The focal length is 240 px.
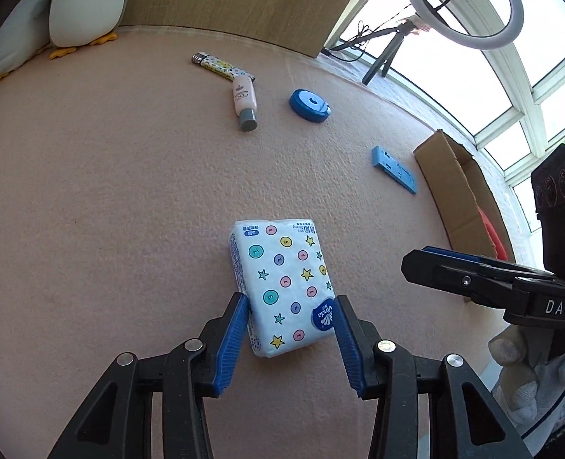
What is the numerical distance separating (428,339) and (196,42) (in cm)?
46.1

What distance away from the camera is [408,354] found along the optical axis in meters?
0.064

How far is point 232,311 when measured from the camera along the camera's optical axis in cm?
9.8

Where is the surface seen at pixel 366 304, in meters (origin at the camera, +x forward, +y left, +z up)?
(0.174, -0.066, -0.059)

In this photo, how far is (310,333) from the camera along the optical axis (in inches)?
4.60

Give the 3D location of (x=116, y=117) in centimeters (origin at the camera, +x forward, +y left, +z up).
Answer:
(15.1, 14.2, 9.5)

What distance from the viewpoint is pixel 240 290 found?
5.15 inches

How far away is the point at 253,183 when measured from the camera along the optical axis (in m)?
0.178

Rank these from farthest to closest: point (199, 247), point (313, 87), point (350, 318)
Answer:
point (313, 87), point (199, 247), point (350, 318)

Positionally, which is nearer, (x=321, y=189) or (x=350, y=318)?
(x=350, y=318)

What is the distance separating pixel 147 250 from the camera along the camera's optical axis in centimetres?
12.7

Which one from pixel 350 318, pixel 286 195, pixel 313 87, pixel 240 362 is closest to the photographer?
pixel 350 318

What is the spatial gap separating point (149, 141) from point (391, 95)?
52.1cm

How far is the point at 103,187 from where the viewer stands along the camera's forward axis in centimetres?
12.8

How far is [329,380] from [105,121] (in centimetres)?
26.5

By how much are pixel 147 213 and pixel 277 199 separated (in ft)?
0.311

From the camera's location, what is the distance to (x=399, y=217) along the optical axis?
240 millimetres

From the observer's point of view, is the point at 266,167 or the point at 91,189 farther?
the point at 266,167

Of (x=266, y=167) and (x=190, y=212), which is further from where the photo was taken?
(x=266, y=167)

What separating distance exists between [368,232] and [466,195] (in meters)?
0.176

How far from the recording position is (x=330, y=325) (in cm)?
12.3

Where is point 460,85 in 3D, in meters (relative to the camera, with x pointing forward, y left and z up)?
(0.558, -0.626, 0.523)

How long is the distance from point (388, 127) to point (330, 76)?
130mm
